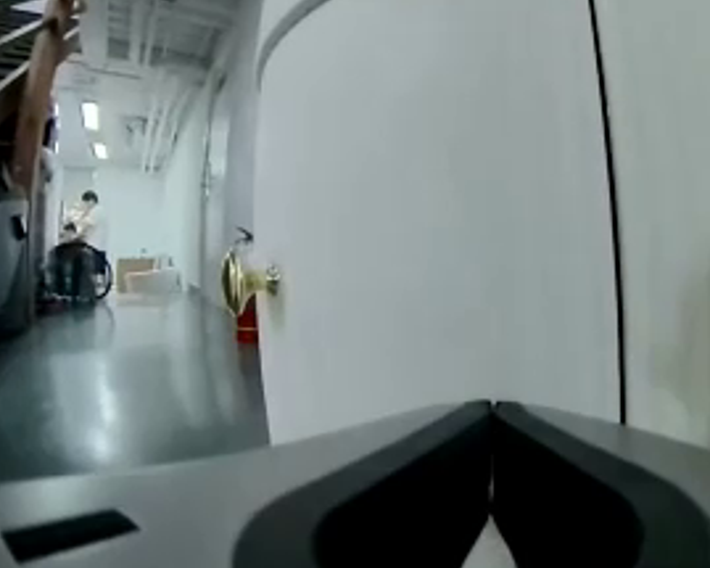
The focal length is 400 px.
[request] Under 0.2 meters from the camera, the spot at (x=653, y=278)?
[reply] Yes.
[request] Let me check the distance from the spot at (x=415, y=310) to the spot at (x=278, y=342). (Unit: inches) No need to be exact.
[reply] I get 3 inches.
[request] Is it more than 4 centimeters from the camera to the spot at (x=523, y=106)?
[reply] Yes.
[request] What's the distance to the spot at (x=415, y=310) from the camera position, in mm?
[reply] Estimated at 121 millimeters.
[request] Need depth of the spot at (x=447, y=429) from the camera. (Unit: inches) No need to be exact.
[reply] 4 inches.
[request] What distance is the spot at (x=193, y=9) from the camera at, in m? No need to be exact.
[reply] Estimated at 3.02 meters.
